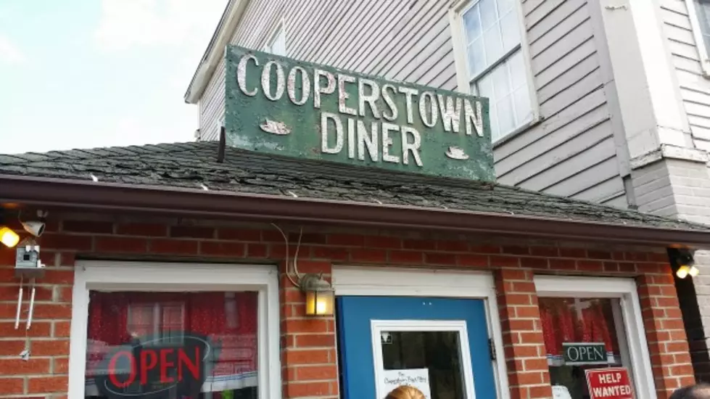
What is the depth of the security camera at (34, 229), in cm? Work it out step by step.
Endpoints: (21, 224), (45, 224)
True size ≈ 10.4 cm
Apparent size = 45 - 21 = 24 px
Focal length ≈ 650 px
Distance = focal length * true size / apparent size = 650 * 10.4 / 24 = 281.7 cm
